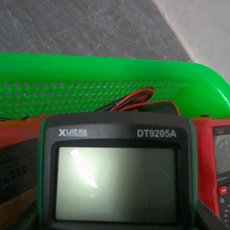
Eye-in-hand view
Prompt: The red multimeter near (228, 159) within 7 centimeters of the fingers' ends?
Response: no

